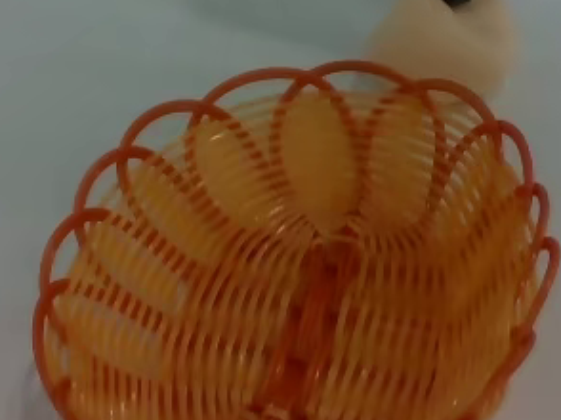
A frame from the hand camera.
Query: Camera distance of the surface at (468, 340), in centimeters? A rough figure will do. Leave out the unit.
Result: 31
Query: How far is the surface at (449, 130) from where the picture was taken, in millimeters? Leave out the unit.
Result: 378
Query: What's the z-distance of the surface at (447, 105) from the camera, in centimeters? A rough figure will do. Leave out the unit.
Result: 38
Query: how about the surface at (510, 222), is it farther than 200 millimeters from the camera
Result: Yes.
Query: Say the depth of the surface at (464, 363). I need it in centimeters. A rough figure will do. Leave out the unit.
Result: 30
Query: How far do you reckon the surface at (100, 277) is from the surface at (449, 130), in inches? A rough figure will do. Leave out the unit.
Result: 5
